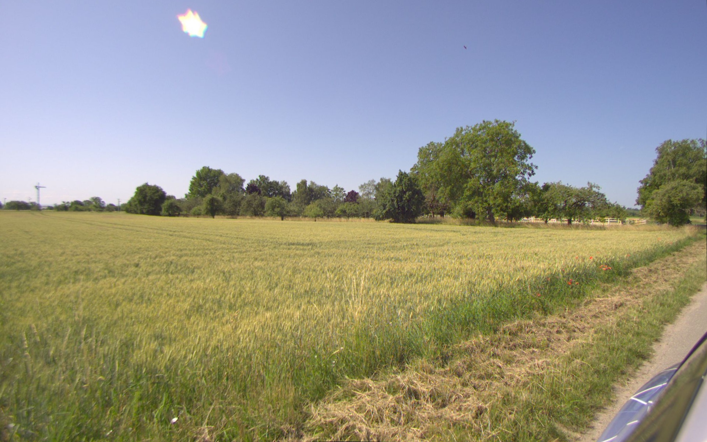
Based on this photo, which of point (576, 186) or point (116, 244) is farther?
point (576, 186)

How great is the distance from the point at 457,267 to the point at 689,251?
51.9 feet

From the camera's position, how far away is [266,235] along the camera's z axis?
23.4 meters

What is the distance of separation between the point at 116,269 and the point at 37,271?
1901 mm

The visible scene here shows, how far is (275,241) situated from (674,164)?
72184 mm

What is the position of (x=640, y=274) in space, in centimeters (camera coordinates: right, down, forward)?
(751, 143, 941)

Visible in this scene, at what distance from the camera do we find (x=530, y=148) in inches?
1920

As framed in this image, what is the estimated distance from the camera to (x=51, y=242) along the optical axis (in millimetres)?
16938

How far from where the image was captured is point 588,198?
4532 cm

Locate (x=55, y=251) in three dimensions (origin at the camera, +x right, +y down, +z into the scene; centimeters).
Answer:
(-980, 112, 1221)

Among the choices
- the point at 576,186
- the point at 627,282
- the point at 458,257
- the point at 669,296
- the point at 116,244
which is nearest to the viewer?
the point at 669,296

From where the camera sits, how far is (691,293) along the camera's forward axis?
753cm

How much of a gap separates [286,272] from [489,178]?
1915 inches

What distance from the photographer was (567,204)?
49.4 metres

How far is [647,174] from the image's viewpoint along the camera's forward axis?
6597 cm

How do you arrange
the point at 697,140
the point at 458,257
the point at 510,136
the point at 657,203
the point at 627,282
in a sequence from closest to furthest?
the point at 627,282 → the point at 458,257 → the point at 657,203 → the point at 510,136 → the point at 697,140

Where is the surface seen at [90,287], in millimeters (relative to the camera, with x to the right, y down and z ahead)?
(-4835, 1265, 6842)

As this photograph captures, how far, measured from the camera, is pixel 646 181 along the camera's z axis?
67.4m

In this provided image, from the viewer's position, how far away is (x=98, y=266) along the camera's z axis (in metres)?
9.17

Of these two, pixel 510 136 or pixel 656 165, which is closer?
pixel 510 136

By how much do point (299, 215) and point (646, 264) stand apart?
6837 centimetres

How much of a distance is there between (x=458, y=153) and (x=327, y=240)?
36902 mm
